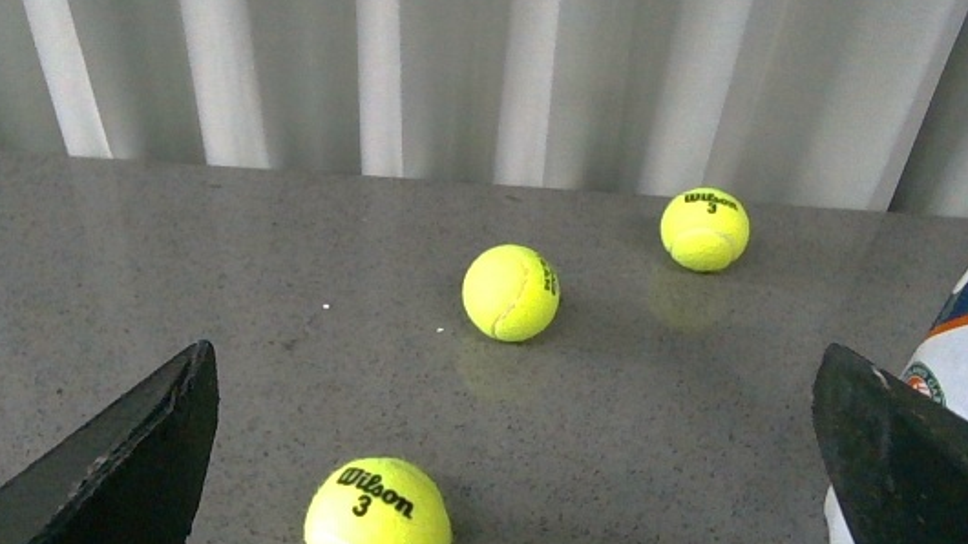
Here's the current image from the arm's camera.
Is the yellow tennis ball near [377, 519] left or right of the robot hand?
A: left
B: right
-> A
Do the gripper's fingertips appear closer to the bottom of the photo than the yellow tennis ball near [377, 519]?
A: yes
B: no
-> B
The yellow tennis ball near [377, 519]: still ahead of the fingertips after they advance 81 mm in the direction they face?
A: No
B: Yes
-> B
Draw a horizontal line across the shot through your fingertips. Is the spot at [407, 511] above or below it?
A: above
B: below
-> B
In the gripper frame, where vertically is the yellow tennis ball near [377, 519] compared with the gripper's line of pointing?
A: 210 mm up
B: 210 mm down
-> B
